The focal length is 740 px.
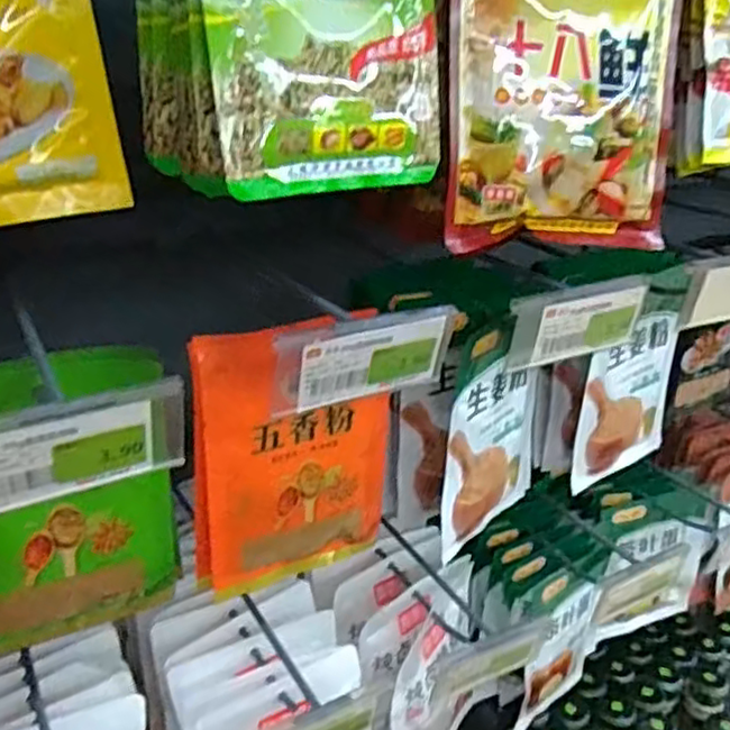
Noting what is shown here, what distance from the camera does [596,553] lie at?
2.242 feet

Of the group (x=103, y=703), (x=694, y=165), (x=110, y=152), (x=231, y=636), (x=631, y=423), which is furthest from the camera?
(x=631, y=423)

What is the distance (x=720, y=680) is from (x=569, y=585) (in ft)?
1.070

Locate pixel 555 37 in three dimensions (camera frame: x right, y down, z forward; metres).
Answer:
(0.101, -0.173, 0.391)

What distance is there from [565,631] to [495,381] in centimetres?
29.4

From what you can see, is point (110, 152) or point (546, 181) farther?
point (546, 181)

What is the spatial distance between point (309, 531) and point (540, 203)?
0.247 meters

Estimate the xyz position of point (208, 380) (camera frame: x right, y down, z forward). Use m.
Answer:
(-0.087, 0.008, 0.410)

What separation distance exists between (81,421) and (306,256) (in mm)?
385

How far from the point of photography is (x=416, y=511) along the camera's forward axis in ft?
1.839

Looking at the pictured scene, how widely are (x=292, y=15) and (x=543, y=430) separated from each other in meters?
0.403

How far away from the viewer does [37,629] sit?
426 millimetres

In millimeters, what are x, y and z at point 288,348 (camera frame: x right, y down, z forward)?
(-36, -8, 345)

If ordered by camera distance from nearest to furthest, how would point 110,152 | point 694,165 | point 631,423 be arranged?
1. point 110,152
2. point 694,165
3. point 631,423

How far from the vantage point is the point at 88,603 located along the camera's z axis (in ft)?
1.419

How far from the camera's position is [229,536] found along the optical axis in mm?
450

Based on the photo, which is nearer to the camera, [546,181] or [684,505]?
[546,181]

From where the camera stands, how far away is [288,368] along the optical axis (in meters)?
0.349

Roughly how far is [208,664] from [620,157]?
442mm

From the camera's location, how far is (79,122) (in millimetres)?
358

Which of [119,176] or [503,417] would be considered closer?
[119,176]

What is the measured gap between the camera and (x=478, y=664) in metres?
0.527

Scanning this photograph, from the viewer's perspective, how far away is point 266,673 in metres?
0.527
